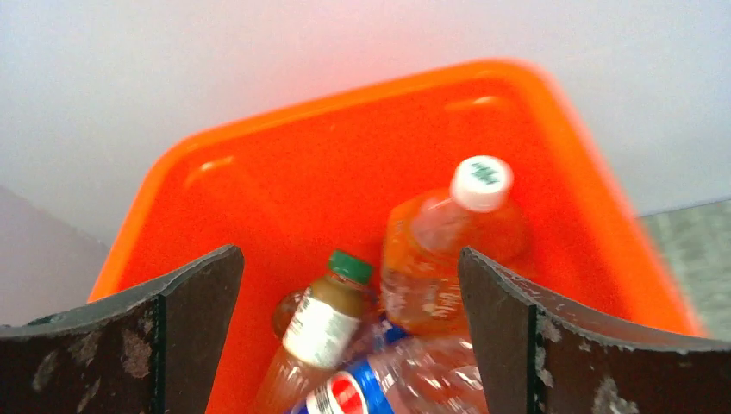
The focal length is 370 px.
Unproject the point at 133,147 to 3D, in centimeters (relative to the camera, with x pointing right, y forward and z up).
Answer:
(-25.8, 41.1, 6.9)

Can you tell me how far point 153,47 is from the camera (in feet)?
1.058

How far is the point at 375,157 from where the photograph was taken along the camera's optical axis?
1.050ft

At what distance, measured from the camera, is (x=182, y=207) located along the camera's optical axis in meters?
0.295

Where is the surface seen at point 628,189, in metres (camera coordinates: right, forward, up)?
(0.364, 0.507, 0.028)

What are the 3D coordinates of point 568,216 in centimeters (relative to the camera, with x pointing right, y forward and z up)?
(10.7, 19.3, -0.4)

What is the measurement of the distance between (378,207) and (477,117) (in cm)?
12.8

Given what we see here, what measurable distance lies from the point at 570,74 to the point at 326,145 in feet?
0.833

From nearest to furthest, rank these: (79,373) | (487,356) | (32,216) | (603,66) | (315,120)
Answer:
(79,373)
(487,356)
(315,120)
(603,66)
(32,216)

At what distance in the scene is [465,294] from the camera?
13.8cm

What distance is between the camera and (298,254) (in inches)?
16.03

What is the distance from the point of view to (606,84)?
0.374 metres

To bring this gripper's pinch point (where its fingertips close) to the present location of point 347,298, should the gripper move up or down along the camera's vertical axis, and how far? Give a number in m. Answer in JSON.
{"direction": "down", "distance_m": 0.042}

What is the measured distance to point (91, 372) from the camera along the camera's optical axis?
68 millimetres

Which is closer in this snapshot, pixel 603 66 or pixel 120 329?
pixel 120 329

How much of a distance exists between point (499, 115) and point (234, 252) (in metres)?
0.212

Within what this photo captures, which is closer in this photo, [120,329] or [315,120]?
[120,329]

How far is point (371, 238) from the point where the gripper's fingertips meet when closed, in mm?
246

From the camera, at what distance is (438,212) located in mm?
244

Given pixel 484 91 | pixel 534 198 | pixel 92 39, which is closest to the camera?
pixel 534 198

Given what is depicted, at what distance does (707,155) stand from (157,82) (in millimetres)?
639

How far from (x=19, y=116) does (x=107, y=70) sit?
4.80 inches

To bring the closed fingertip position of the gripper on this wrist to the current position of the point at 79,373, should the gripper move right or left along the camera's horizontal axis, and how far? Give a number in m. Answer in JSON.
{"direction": "left", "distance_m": 0.044}

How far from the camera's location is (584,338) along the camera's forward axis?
0.064 m

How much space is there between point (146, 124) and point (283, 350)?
28.6 centimetres

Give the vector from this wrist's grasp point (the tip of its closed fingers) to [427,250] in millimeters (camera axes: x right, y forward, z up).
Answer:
(47, 93, -9)

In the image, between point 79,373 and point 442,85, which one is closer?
point 79,373
